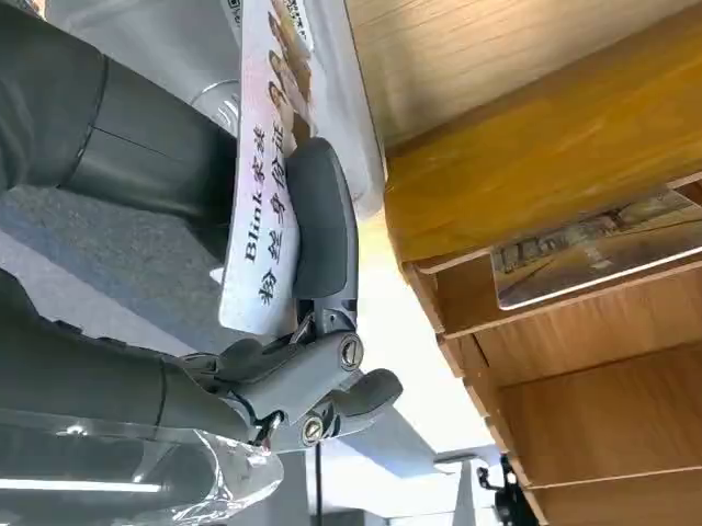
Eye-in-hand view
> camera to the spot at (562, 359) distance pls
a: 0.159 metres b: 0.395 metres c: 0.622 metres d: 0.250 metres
d
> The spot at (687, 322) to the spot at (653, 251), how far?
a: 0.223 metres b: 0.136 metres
b
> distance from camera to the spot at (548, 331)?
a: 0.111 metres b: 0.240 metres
b
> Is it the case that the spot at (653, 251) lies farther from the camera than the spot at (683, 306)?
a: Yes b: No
b
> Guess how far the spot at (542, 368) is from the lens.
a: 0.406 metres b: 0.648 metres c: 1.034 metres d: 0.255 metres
d
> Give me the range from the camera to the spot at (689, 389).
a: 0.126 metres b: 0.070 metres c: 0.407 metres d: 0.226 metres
d
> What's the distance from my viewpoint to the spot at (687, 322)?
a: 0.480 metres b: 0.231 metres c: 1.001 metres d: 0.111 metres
b
